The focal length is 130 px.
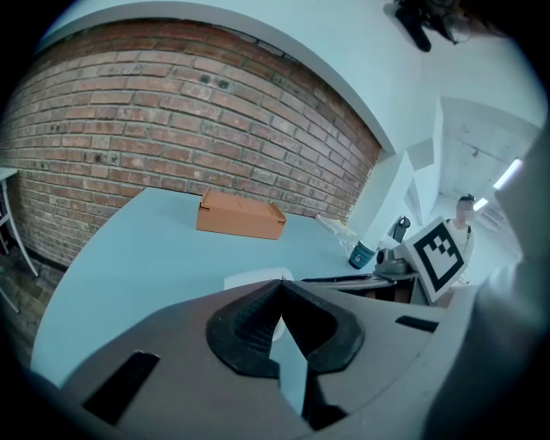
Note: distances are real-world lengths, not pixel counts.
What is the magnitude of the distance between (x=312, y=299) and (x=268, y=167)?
1.781 ft

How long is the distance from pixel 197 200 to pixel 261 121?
15.36 inches

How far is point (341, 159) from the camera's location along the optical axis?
661mm

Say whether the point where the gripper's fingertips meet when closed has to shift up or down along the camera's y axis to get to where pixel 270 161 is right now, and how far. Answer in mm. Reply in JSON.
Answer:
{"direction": "up", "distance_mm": 300}

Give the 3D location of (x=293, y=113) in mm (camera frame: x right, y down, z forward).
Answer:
(72, -445, 453)

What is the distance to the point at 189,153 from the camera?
0.389 meters

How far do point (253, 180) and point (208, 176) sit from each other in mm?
187

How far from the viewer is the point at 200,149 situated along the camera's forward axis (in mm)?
399

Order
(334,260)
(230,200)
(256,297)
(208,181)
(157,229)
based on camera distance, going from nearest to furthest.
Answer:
(256,297) → (157,229) → (230,200) → (334,260) → (208,181)

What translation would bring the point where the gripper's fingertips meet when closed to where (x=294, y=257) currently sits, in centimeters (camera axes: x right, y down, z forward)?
(4.3, 5.7, 24.7)

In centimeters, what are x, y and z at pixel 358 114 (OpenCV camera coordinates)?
(43.4, -54.8, 50.2)

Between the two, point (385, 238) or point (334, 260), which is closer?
point (334, 260)

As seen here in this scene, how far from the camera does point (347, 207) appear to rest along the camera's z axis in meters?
0.889

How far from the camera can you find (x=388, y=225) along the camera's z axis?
929mm

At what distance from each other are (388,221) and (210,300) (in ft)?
4.260

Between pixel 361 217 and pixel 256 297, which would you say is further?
pixel 361 217

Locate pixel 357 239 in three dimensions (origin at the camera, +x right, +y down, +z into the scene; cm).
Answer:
(51.2, 13.0, 72.9)

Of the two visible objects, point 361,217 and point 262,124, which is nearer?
point 262,124

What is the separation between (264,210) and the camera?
40.2 cm

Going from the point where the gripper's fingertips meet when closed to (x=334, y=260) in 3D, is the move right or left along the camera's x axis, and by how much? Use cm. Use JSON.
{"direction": "right", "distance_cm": 19.5}

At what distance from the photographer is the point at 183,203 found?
0.383 metres

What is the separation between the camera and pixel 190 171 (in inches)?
16.57

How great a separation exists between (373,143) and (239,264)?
3.478ft

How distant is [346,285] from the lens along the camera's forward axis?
0.118 meters

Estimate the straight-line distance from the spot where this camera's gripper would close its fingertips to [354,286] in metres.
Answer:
0.076

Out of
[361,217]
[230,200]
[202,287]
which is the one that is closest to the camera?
[202,287]

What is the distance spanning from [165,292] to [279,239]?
330 mm
